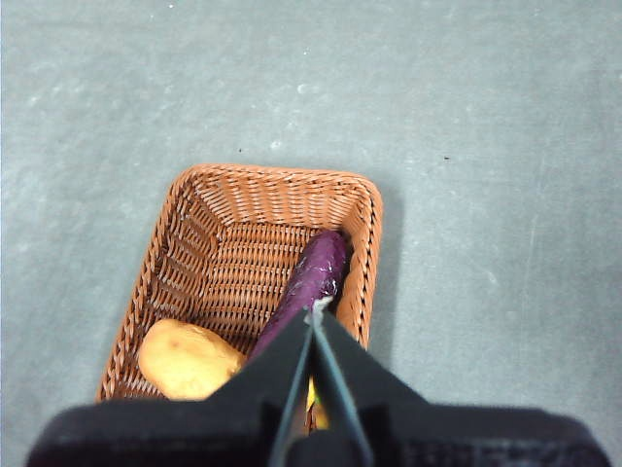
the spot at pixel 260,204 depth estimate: 41.6 centimetres
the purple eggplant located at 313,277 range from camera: 35.1 centimetres
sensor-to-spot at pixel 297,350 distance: 9.9 centimetres
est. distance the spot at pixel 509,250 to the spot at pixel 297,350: 35.1 centimetres
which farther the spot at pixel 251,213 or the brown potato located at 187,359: the spot at pixel 251,213
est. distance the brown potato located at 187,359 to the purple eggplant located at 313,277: 11.1 centimetres
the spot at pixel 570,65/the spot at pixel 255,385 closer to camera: the spot at pixel 255,385
